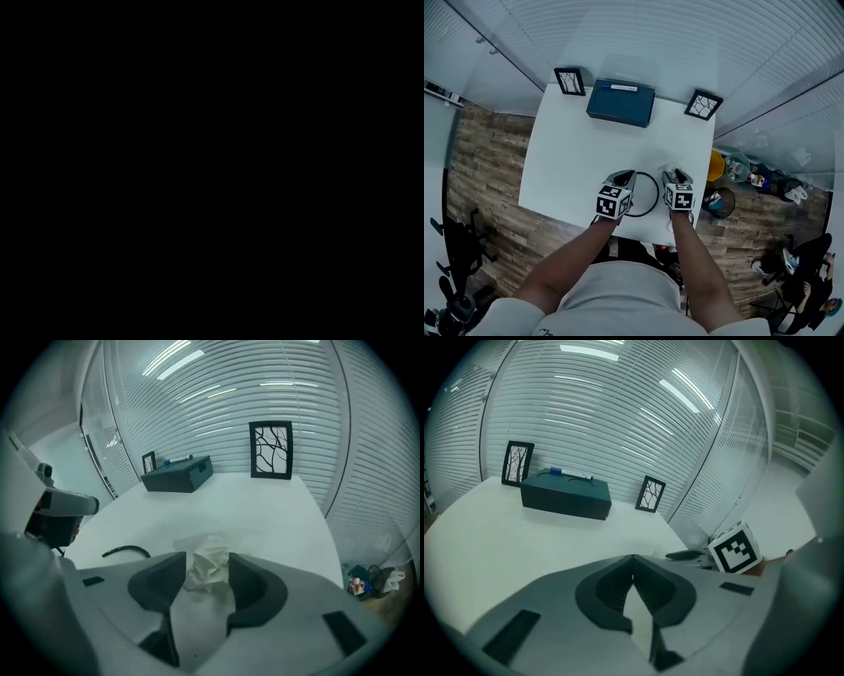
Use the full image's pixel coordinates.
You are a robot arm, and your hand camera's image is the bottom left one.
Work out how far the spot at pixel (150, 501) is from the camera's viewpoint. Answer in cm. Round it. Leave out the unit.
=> 29
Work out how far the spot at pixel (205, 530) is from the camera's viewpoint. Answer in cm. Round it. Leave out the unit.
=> 16
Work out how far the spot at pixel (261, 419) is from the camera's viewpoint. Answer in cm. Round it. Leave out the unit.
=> 21
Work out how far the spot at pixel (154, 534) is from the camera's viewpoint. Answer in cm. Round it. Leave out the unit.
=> 17
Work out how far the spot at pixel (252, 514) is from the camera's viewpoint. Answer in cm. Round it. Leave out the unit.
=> 16
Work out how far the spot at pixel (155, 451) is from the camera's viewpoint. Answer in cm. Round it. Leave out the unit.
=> 45
